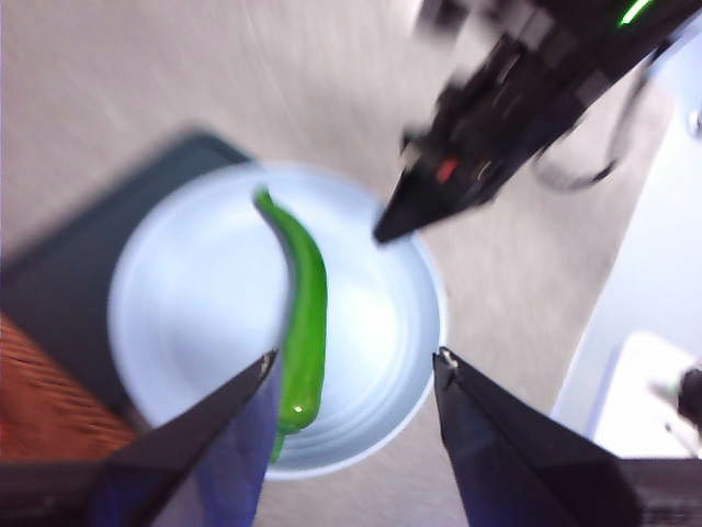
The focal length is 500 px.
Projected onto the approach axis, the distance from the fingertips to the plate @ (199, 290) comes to twenty-three centimetres.
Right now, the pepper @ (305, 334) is twenty-one centimetres from the gripper tips.
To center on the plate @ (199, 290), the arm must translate left.
